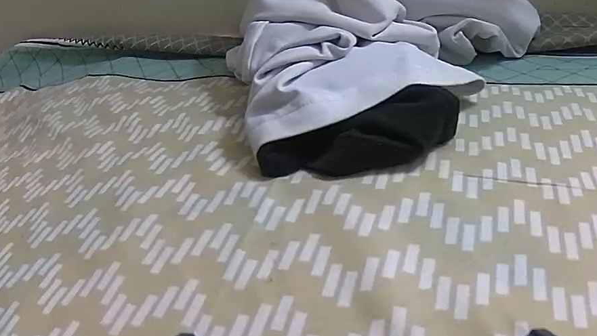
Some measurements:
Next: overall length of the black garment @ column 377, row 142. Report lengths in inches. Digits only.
3.9
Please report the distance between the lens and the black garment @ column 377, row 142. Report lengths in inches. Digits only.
9.4
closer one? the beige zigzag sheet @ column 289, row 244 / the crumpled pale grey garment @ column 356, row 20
beige zigzag sheet
